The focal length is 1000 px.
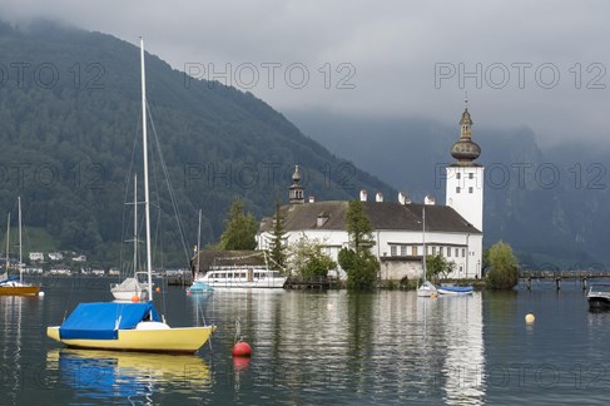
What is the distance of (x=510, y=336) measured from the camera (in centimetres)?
7303

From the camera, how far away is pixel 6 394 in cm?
4050

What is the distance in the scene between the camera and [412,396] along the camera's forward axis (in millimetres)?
40782

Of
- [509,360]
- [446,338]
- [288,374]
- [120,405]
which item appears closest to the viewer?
[120,405]

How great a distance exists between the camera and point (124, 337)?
5409 cm

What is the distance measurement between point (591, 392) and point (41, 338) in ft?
122

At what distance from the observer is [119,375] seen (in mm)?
46181

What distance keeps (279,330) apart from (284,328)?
4.85 ft

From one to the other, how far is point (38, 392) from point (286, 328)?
1409 inches

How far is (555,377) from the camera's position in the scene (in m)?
48.2

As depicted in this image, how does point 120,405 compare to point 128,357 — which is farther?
point 128,357

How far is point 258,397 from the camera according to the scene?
40.1m

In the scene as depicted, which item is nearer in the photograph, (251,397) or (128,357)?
(251,397)

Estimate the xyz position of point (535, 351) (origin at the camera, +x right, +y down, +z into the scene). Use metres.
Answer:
(14.20, 9.15, 61.79)

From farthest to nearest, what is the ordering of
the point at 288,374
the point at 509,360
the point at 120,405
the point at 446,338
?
the point at 446,338
the point at 509,360
the point at 288,374
the point at 120,405

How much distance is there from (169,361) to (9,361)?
8.48 metres

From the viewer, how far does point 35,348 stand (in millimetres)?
58941

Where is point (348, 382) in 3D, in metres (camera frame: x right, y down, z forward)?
(1.94, 7.97, 44.47)

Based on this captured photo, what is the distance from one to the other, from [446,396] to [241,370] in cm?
1162

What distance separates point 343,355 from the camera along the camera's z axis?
184ft

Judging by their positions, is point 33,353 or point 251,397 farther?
point 33,353

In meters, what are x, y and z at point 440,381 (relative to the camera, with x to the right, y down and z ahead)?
(6.16, 8.13, 45.65)

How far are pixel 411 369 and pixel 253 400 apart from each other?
12.9 m
